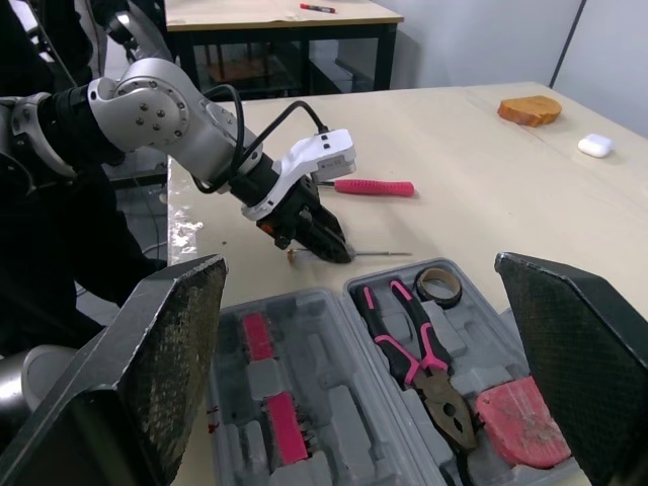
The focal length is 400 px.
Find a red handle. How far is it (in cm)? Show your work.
Pixel: (351, 186)
Opposite edges: (334, 185), (414, 190)
Span in the image = sqrt((414 - 334)^2 + (190 - 185)^2) = 80 px
Real span: about 10.0 cm
Distance from the camera = focal length * real span / span in the image = 400 * 10.0 / 80 = 50.0 cm
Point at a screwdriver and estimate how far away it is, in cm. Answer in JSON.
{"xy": [294, 252], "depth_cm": 41.9}
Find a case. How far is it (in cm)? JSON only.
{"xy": [372, 434], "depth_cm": 26.9}
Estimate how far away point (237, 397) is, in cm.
28.9
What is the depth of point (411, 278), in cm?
37.5
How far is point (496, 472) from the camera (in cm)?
25.2
